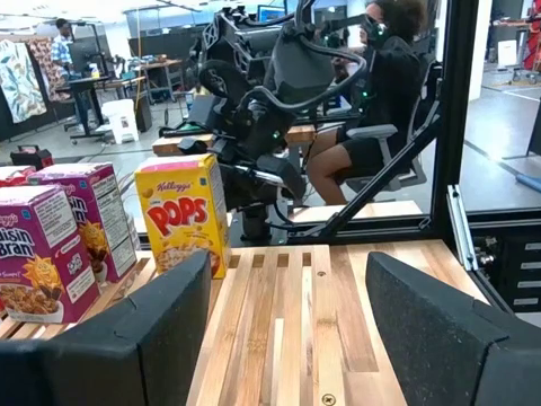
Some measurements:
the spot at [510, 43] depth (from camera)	539.1 cm
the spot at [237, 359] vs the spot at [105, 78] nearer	The spot at [237, 359]
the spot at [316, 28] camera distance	39.2 cm
